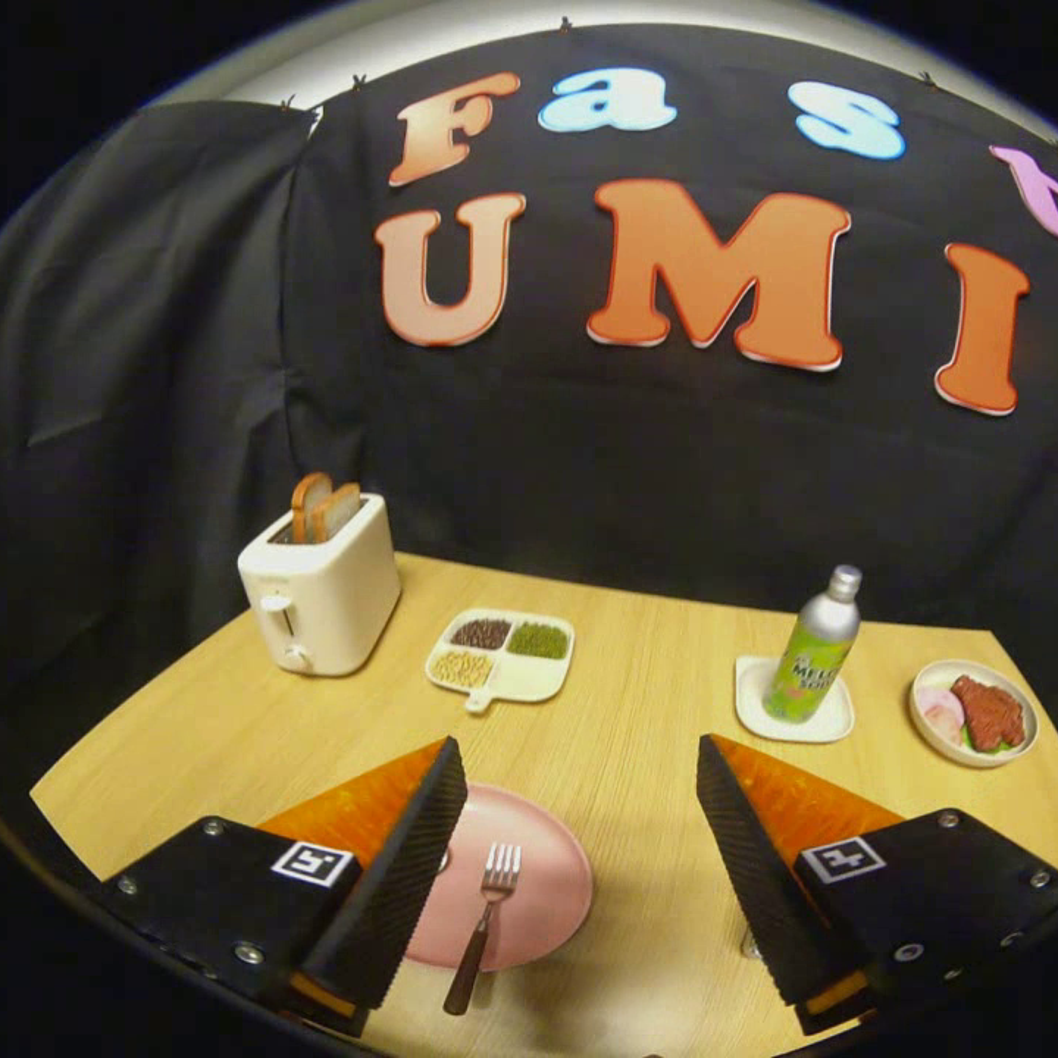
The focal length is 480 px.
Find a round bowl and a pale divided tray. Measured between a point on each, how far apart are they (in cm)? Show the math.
Round bowl: pixel (973, 713), depth: about 39.6 cm
Pale divided tray: pixel (501, 659), depth: about 53.3 cm
Difference across the image: about 56.3 cm
Depth difference = 53.3 - 39.6 = 13.7 cm
Distance = sqrt(difference across the image^2 + depth difference^2) = sqrt(56.3^2 + 13.7^2) = 57.9 cm
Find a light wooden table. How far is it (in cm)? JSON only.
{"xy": [631, 735], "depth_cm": 44.8}
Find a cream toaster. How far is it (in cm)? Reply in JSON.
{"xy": [322, 595], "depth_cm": 43.6}
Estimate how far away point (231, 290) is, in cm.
57.4
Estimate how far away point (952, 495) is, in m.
0.562
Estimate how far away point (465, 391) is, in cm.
72.4
